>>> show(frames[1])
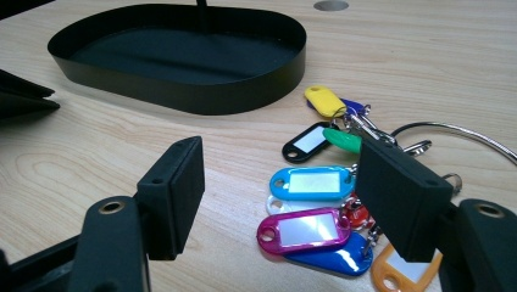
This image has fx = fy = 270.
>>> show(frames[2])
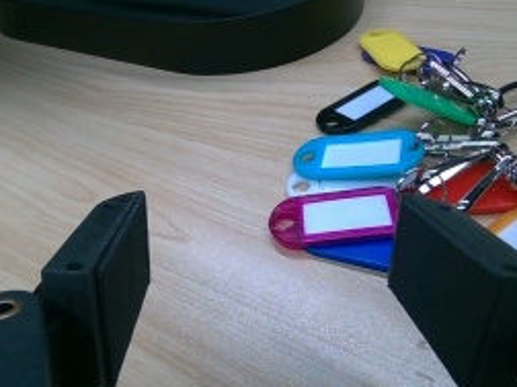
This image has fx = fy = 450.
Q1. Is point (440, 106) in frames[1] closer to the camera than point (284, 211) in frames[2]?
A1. No.

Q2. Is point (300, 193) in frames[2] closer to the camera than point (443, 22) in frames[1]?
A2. Yes.

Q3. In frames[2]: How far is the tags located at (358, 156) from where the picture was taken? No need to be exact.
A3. ~7 in.

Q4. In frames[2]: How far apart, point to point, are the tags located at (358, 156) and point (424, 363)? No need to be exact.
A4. ~3 in.

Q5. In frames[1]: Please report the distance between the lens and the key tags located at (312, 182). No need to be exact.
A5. ~6 in.

